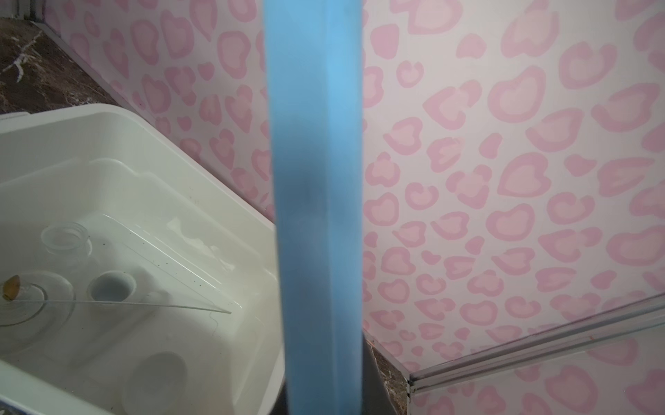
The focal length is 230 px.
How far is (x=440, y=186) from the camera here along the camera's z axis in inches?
16.50

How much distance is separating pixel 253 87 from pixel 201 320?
388 mm

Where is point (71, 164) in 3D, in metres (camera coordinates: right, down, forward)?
(-0.299, -0.047, 0.269)

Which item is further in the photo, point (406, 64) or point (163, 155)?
point (406, 64)

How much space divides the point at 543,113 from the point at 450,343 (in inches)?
18.92

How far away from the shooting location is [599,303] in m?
0.418

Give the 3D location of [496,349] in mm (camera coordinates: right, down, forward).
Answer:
(366, 291, 514)

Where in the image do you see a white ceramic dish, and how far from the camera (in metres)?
(154, 374), 0.280 metres

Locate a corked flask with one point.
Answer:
[21, 302]

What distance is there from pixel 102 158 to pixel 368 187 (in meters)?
0.400

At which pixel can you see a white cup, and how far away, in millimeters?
(112, 287), 290 millimeters

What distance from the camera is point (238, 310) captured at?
15.96 inches

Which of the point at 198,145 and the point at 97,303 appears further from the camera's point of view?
the point at 198,145

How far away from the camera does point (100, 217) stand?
0.349 meters

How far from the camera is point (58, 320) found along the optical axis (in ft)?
0.878

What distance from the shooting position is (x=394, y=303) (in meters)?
0.552

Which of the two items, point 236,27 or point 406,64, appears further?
point 236,27

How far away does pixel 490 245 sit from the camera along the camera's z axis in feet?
1.421

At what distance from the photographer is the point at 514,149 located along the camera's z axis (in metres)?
0.366

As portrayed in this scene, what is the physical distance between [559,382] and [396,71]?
59.8 centimetres

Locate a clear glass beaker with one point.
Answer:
[65,239]
